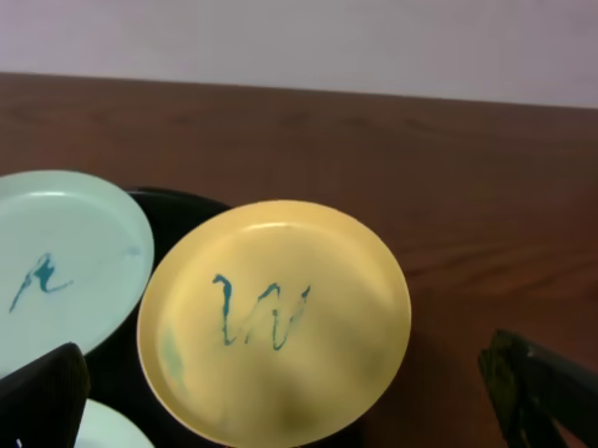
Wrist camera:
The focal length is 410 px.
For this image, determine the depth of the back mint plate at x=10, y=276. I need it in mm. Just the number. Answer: 294
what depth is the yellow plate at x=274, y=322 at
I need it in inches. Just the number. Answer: 11.2
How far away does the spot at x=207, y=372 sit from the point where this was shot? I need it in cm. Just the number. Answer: 26.5
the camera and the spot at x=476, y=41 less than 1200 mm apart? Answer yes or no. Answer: yes
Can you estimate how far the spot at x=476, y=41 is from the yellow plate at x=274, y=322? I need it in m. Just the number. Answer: 0.501
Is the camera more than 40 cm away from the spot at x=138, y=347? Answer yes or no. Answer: no
